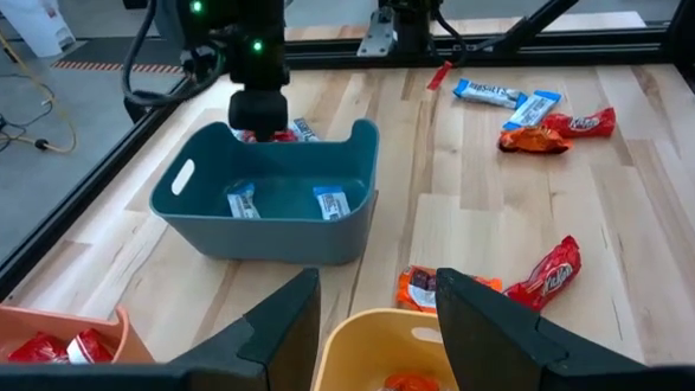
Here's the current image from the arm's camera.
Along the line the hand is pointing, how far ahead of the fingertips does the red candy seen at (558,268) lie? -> 18.0 cm or so.
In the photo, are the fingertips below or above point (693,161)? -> The fingertips appear below point (693,161) in the photo.
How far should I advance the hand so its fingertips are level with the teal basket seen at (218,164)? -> That'd be 32.9 cm.
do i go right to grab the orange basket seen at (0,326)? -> nope
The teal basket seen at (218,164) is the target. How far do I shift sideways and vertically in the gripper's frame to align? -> Shift 15.3 cm left and 3.6 cm down.
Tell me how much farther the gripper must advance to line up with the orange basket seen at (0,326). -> That'd be 17.9 cm.
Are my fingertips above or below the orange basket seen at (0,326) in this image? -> The fingertips appear above the orange basket seen at (0,326) in the image.
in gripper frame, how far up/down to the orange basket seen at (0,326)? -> Shift 14.6 cm down.
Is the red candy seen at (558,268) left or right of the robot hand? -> Right.
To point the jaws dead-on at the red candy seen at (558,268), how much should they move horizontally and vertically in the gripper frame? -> Move 16.3 cm right and 8.9 cm down.
